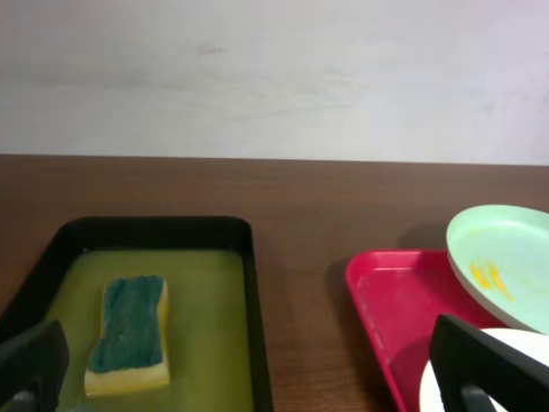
- How much space is there between your fingertips and the tray at <406, 290>, in inches? Round it. Don't use digits.
- Twelve inches
- Measure the gap from the fingertips to the green plate at <533, 263>. In inches, please. Round it. Don't use digits.
- Sixteen inches
- need to line up on the sponge, how much each way
In inches, please. Round it. Don't use digits.
- Left by three inches; down by five inches
